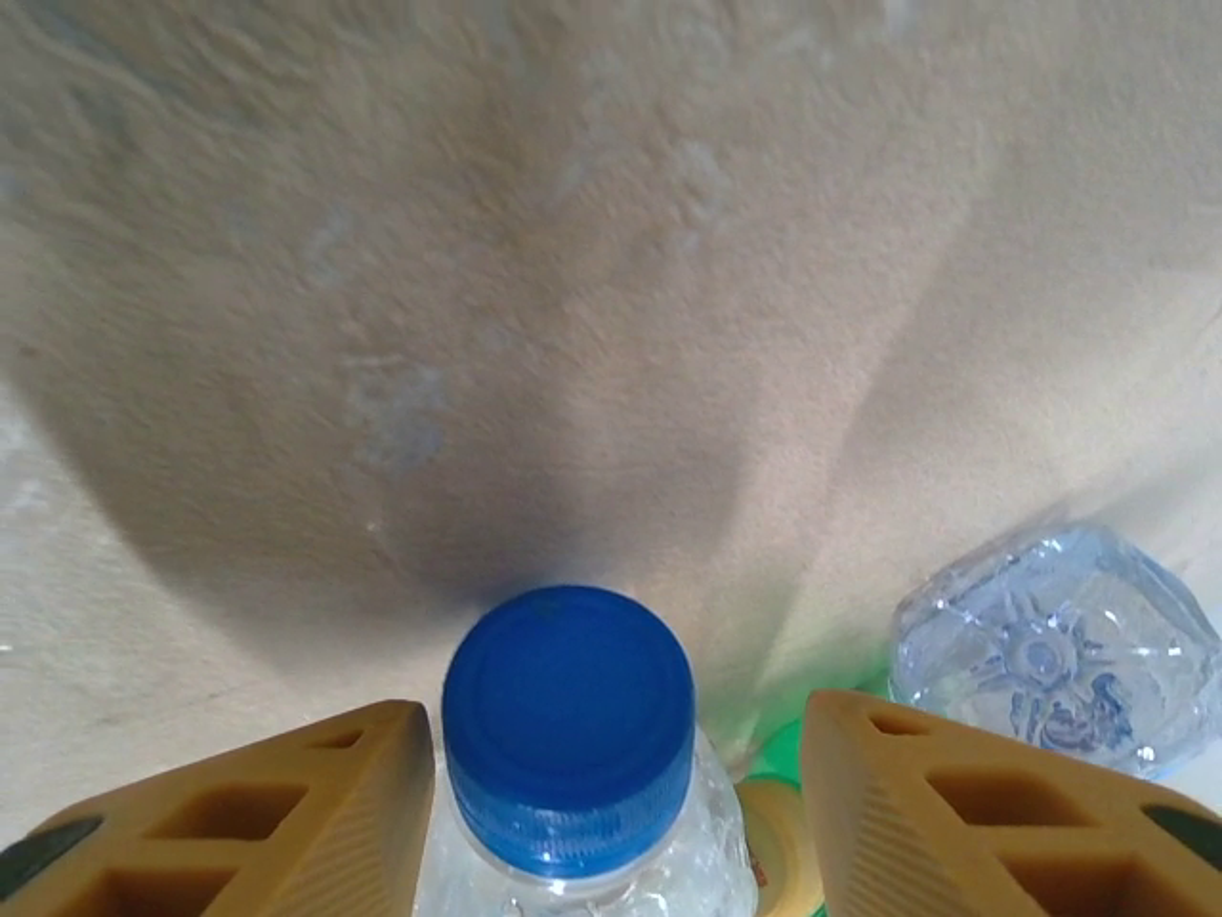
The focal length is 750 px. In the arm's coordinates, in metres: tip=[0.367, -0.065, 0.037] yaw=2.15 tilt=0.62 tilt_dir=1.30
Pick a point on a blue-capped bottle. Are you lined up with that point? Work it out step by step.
Blue-capped bottle: pixel (569, 726)
Going straight down, the gripper lands at: (609, 725)
Offset right in the image ≈ -0.006 m
Offset up in the image ≈ 0.013 m
Image right, in the arm's axes = (cos(yaw), sin(yaw)) = (cos(2.15), sin(2.15)) = (-0.547, 0.837)
Image up, in the arm's axes = (-sin(yaw), cos(yaw)) = (-0.837, -0.547)
Move = offset right × image right + offset up × image up = -0.006 × (-0.547, 0.837) + 0.013 × (-0.837, -0.547) = (-0.008, -0.012) m
Goal = tip + move = (0.367, -0.065) + (-0.008, -0.012) = (0.359, -0.077) m
Length of the move = √((-0.008)² + (-0.012)²) = 0.014 m
Lined up (within 0.02 m)? 0.014 < 0.02, so yes
